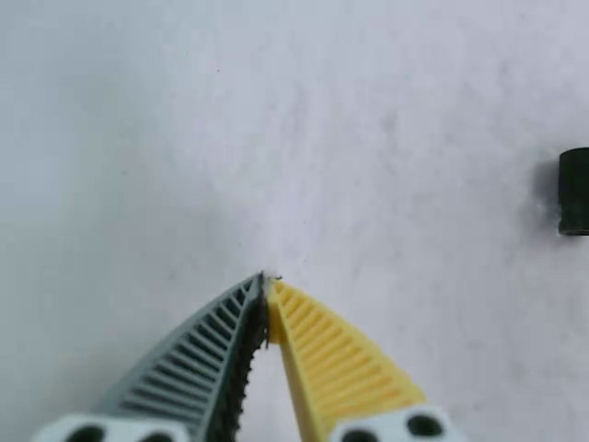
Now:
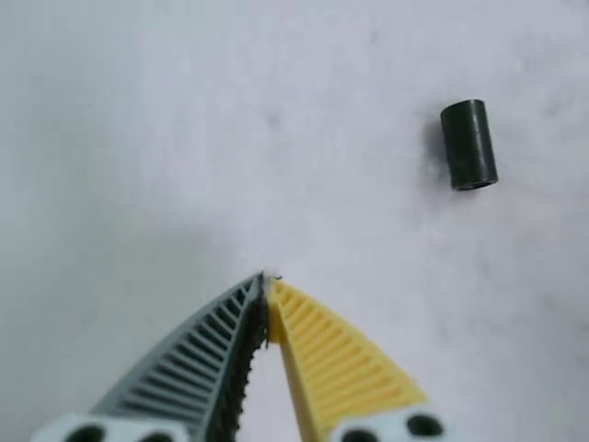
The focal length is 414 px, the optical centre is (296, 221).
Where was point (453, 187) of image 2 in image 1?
[561, 230]
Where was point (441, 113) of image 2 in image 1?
[561, 154]
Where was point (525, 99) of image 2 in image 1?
out of view
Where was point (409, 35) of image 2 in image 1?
[539, 71]
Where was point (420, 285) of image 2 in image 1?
[505, 321]
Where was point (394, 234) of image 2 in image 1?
[488, 264]
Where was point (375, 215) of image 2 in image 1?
[472, 242]
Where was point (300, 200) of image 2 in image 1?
[398, 211]
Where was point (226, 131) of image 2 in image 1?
[337, 128]
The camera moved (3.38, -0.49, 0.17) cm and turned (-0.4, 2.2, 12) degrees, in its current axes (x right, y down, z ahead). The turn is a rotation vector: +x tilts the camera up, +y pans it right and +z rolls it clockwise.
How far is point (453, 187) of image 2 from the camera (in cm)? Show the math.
Same point in image 1: (561, 230)
Lens distortion: small
Without the rotation = (561, 230) rotated by (0.4, -2.2, -12) degrees = (535, 175)
Shift in x = 535 - 453 = 82 px
Pixels from centre = 535 - 296 = 239 px
Depth = (focal length * move right - pixels from centre * move ahead) / shift = (414 * 3.38 - 239 * 0.17) / 82 = (1399.32 - 40.63) / 82 = 1358.69 / 82 = 16.6 cm
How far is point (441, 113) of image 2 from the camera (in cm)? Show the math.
Same point in image 1: (561, 154)
Lens distortion: small
Without the rotation = (561, 154) rotated by (0.4, -2.2, -12) degrees = (520, 102)
Shift in x = 520 - 441 = 79 px
Pixels from centre = 520 - 296 = 224 px
Depth = (focal length * move right - pixels from centre * move ahead) / shift = (414 * 3.38 - 224 * 0.17) / 79 = (1399.32 - 38.08) / 79 = 1361.24 / 79 = 17.2 cm
